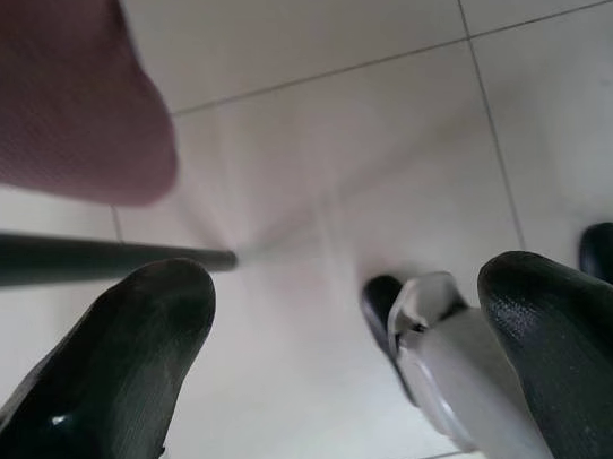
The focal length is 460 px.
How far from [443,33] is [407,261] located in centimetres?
32.8

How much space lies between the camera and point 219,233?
674 mm

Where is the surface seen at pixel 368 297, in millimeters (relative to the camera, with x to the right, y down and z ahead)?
(86, 96, 644)

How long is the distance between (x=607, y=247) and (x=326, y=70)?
0.457 metres

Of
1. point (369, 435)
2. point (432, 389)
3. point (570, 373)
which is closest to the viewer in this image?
point (570, 373)

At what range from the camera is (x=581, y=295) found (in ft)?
0.241

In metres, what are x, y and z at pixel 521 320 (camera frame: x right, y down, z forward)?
(0.040, 0.017, 0.085)

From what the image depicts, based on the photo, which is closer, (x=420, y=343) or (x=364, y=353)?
(x=420, y=343)

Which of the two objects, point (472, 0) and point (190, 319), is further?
point (472, 0)

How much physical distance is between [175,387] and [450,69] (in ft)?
2.171

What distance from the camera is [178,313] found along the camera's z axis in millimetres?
84

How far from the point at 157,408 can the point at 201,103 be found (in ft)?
2.146

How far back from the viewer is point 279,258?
2.185 feet

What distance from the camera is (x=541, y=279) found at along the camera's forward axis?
0.082 m

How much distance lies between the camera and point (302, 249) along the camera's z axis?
0.664m

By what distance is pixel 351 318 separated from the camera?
2.153 feet

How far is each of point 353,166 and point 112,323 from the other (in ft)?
1.998

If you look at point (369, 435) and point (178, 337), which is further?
point (369, 435)

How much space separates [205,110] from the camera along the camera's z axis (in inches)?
26.80

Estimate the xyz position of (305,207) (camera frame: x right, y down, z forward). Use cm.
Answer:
(-0.1, -3.1, 66.5)

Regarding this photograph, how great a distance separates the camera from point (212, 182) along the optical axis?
67.6 cm

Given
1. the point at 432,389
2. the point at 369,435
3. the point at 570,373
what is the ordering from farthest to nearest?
1. the point at 369,435
2. the point at 432,389
3. the point at 570,373
